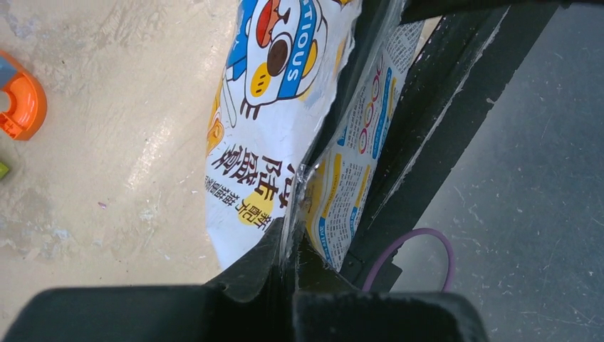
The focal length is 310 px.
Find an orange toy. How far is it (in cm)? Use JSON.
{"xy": [21, 120], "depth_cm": 35.5}
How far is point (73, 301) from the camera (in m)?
0.032
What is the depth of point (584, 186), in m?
0.385
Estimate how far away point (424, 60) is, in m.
0.379
